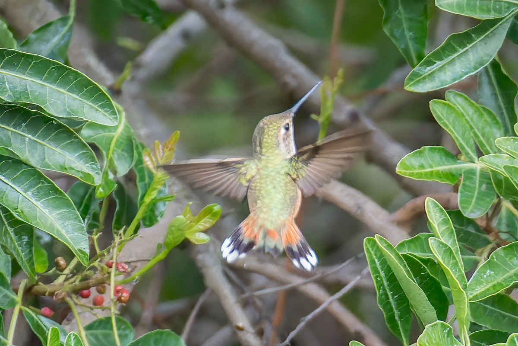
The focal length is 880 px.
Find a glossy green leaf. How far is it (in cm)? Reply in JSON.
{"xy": [459, 56], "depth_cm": 39.5}
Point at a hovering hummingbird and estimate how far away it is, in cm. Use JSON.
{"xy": [273, 183], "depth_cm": 42.1}
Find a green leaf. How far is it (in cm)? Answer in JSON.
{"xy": [407, 282], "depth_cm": 34.9}
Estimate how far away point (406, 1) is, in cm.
42.5
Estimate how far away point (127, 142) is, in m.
0.41
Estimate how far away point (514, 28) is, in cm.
41.1
